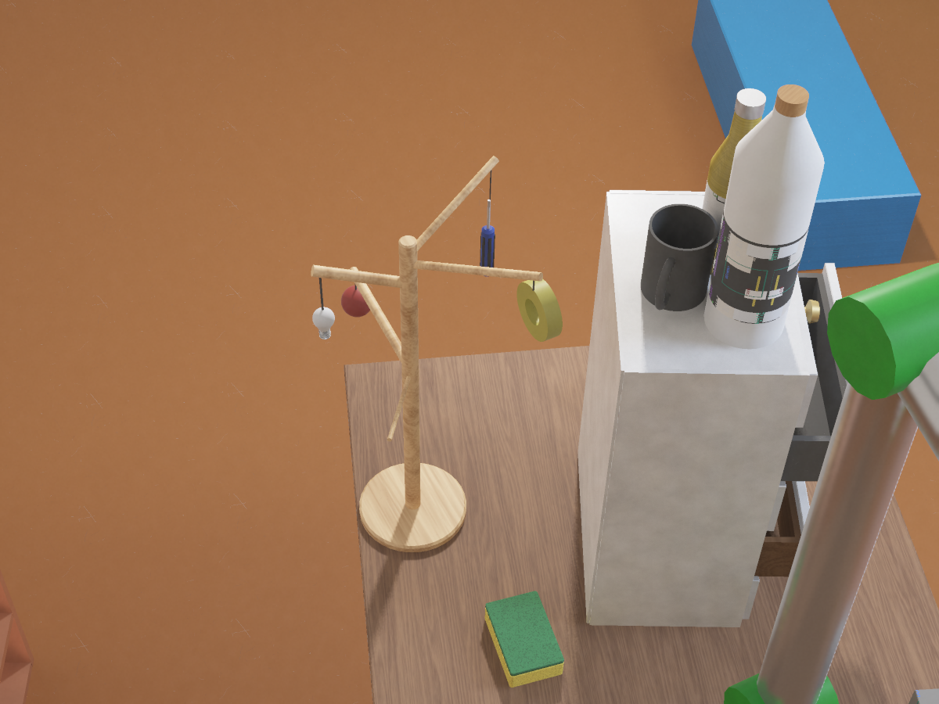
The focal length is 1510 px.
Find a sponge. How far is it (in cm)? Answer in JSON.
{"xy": [523, 639], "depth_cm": 191.8}
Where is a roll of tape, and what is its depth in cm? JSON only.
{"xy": [539, 310], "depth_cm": 167.5}
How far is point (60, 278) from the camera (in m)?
3.470
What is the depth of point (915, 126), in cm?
389.2
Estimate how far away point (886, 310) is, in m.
1.196
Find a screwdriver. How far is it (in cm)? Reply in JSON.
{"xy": [487, 242], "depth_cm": 183.4}
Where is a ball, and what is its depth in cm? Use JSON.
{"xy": [354, 303], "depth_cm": 198.6}
